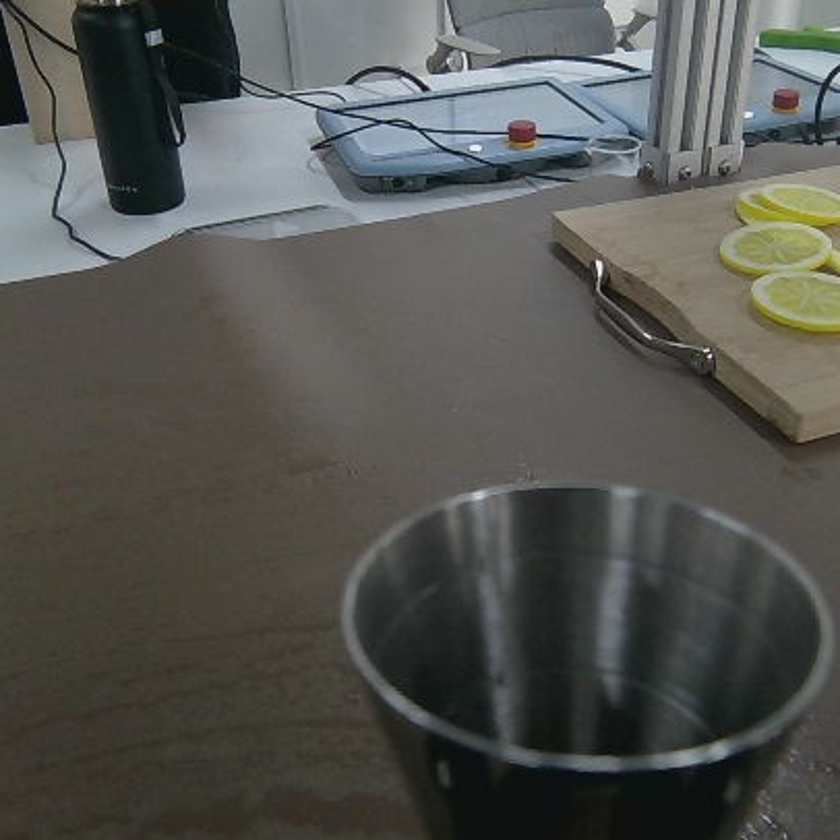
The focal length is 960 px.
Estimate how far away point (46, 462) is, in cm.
41.0
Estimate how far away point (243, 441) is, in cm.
42.1
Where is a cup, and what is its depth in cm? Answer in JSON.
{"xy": [592, 661], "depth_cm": 20.6}
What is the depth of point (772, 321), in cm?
47.2
